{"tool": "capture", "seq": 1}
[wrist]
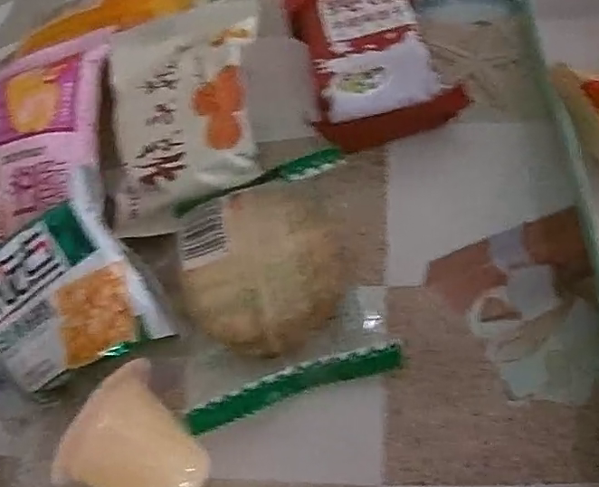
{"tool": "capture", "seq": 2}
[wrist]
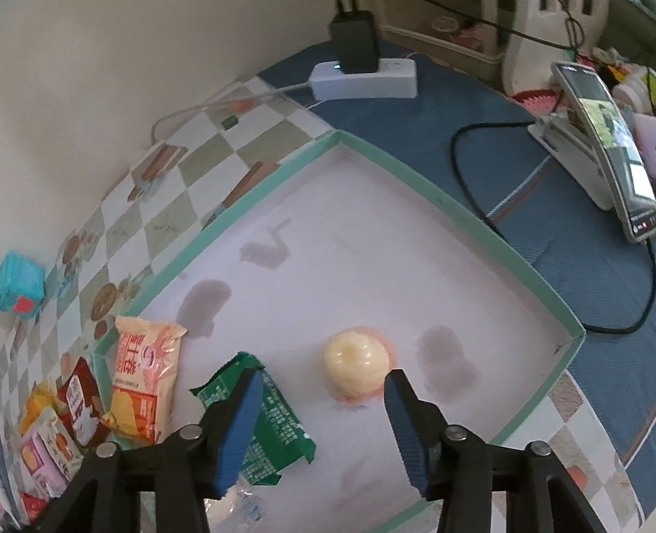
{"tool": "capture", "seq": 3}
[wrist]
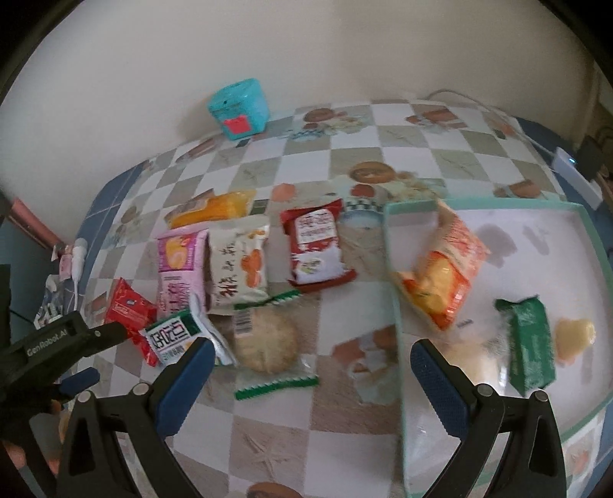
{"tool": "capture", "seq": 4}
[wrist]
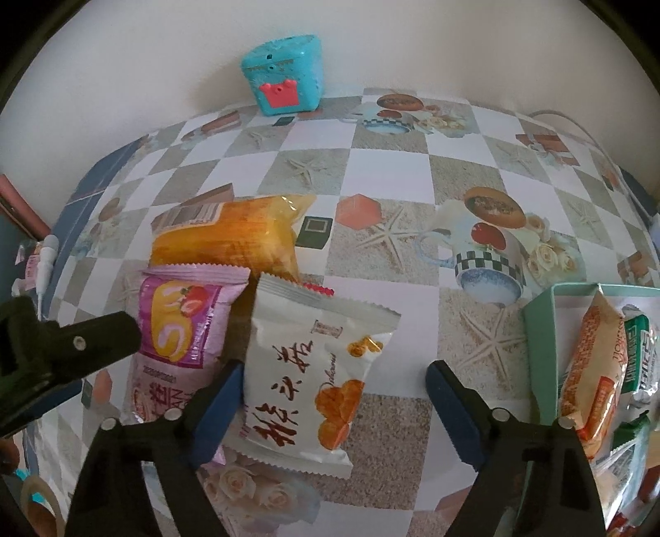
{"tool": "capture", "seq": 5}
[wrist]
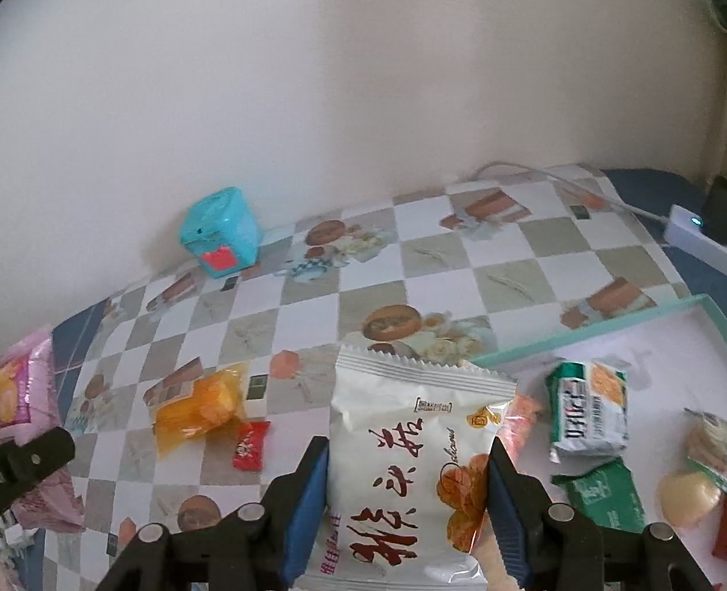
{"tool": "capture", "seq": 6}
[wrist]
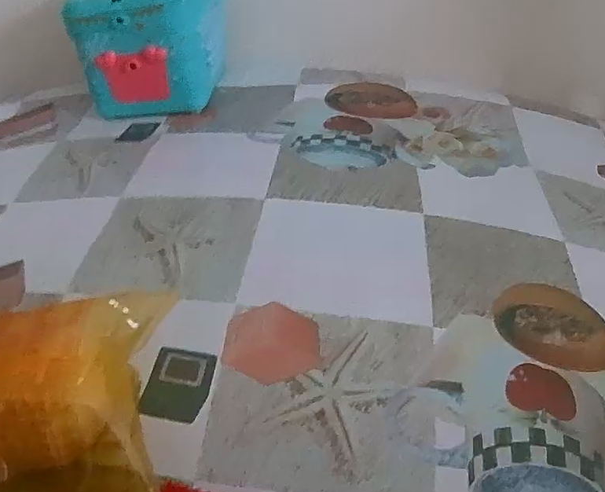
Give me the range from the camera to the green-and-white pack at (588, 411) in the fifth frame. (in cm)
18.0 cm

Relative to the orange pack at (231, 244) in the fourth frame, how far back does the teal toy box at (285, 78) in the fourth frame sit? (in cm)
7.5 cm

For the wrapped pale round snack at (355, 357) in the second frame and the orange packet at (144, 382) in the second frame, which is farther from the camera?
the orange packet

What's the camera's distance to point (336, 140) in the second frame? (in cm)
23.0 cm

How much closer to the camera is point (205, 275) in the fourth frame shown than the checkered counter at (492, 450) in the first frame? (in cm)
3.4 cm

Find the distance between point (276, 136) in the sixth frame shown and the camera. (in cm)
24.9 cm

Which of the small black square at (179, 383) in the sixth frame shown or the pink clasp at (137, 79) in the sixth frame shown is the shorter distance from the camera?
the small black square

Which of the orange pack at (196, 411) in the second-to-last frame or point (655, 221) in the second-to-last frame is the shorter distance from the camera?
the orange pack at (196, 411) in the second-to-last frame

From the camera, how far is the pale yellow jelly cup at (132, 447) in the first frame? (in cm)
14.2 cm

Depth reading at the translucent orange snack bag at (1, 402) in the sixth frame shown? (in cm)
8.9 cm

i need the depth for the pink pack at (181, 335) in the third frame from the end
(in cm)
9.5 cm

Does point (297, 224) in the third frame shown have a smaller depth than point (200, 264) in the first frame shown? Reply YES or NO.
NO

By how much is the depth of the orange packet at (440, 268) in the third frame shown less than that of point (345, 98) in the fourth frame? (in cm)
10.1 cm

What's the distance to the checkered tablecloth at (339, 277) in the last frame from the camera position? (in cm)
17.2 cm

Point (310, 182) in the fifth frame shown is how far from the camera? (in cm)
43.5 cm

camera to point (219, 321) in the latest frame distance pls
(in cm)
15.6 cm

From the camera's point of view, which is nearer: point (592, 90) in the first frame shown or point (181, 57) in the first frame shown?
point (592, 90) in the first frame shown

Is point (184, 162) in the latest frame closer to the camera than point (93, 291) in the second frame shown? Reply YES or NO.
YES

